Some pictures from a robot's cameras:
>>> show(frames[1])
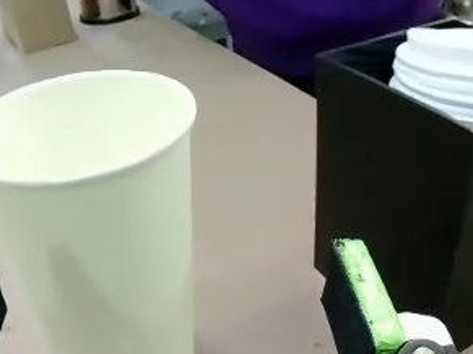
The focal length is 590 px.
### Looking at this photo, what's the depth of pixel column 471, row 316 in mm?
291

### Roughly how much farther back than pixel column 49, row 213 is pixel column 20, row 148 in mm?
47

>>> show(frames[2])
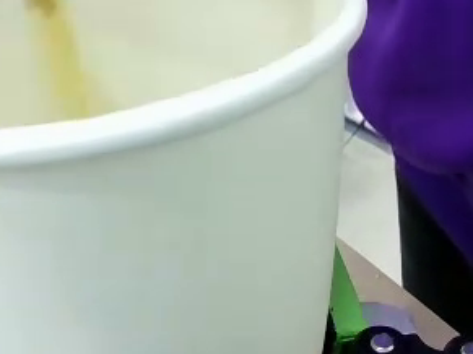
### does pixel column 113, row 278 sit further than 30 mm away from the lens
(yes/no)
Yes

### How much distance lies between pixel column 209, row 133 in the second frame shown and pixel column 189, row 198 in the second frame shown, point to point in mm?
8

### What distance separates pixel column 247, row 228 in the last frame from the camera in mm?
71

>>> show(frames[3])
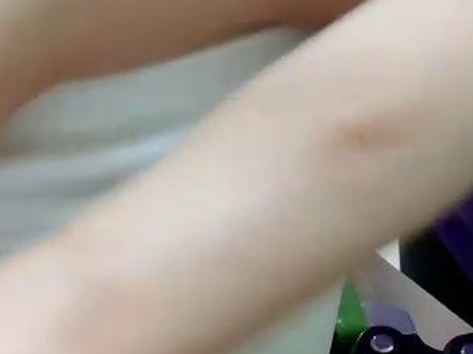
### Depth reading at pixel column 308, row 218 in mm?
53

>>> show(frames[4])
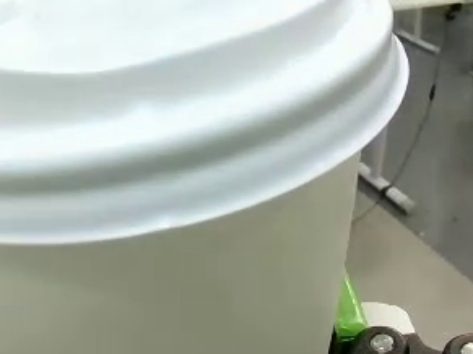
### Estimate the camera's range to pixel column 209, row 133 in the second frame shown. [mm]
61

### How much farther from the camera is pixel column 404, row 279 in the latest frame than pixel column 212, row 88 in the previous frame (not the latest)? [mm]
1893

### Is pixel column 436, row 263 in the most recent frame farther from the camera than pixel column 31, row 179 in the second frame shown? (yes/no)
Yes

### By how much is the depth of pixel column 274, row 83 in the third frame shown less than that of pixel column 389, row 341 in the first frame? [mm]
47

